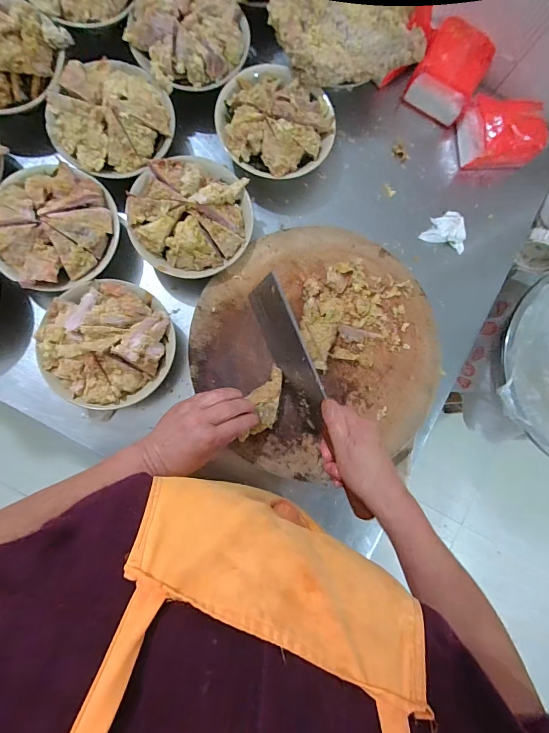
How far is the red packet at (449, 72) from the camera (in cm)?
56.2
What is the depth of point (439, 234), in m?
0.561
